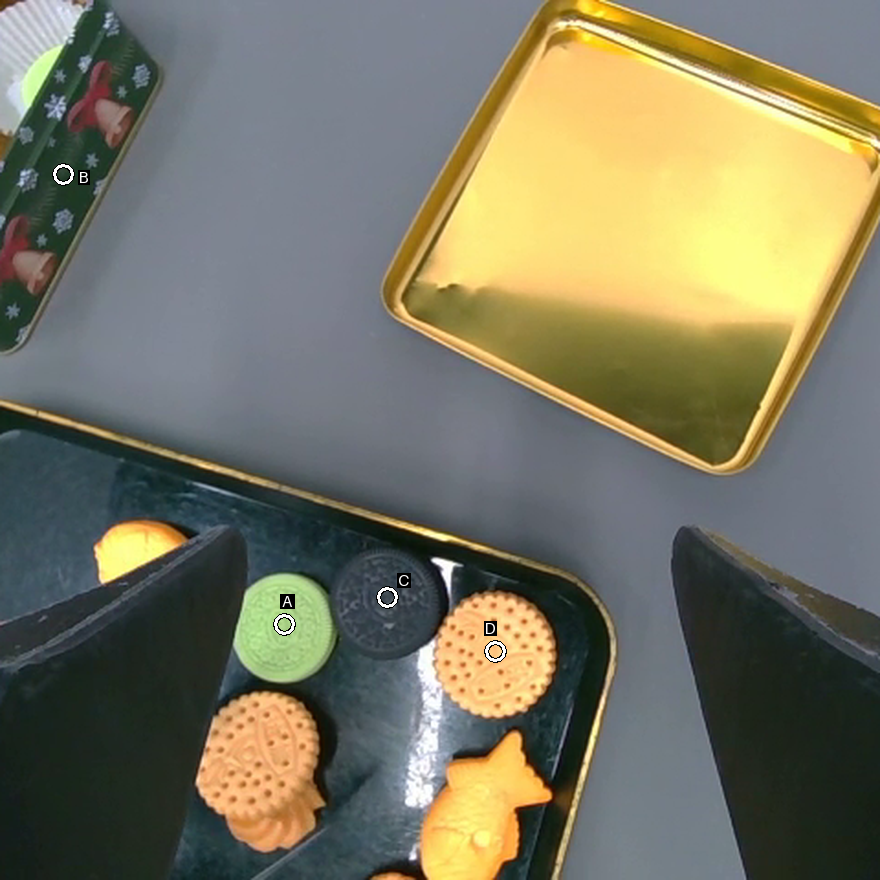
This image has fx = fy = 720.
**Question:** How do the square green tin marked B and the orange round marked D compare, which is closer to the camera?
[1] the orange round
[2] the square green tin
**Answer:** [1] the orange round

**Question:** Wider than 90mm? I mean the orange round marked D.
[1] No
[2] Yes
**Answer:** [1] No

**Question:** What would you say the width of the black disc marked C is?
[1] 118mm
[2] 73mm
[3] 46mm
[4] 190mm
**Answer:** [3] 46mm

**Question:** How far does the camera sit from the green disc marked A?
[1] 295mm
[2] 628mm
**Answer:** [1] 295mm

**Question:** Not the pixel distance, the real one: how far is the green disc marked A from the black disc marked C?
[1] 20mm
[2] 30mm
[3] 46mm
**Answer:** [3] 46mm

